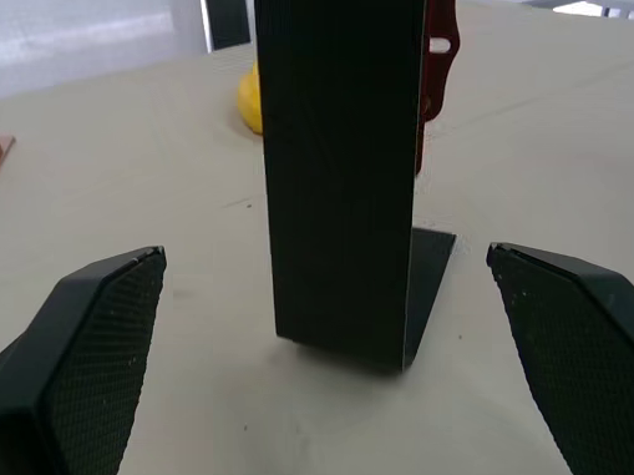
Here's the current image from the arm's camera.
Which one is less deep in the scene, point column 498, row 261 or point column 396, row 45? Point column 498, row 261
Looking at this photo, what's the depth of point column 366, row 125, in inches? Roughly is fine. 5 inches
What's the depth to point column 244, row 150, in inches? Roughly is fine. 15 inches
